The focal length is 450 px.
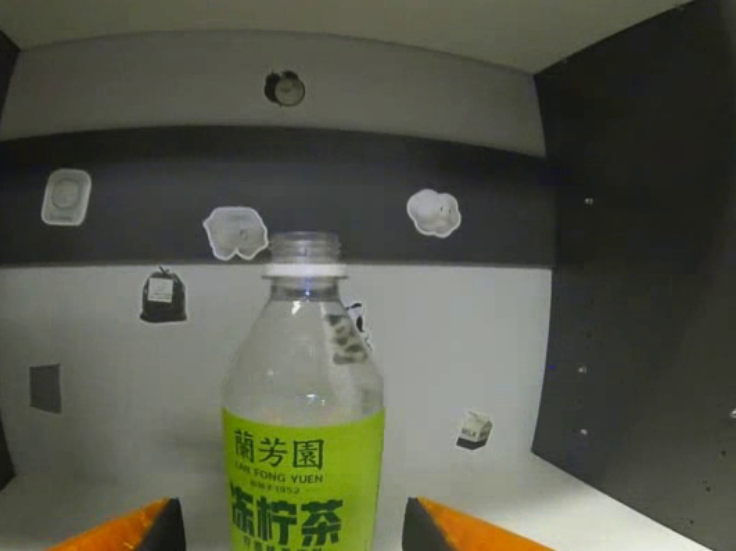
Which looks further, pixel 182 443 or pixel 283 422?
pixel 182 443

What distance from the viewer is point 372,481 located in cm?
14.0

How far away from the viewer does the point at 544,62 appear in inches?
14.61

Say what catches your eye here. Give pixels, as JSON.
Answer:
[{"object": "clear plastic bottle", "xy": [304, 461]}]

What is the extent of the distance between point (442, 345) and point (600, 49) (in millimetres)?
334

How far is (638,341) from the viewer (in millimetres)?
289

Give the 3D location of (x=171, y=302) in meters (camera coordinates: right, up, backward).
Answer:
(-0.139, -0.020, -0.292)

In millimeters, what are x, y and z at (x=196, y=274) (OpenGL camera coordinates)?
(-121, 2, -298)

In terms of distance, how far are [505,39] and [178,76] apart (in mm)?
283

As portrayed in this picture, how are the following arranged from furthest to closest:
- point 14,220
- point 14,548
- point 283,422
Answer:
point 14,220 > point 14,548 > point 283,422

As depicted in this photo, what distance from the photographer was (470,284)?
1.201 feet

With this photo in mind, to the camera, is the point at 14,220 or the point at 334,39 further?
the point at 334,39

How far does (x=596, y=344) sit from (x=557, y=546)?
0.601 ft

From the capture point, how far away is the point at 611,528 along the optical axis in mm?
238

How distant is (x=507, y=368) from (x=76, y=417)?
1.204 ft

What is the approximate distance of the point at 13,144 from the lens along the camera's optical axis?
0.820ft

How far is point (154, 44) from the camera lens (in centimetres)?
28.9

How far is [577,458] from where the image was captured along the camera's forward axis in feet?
1.083
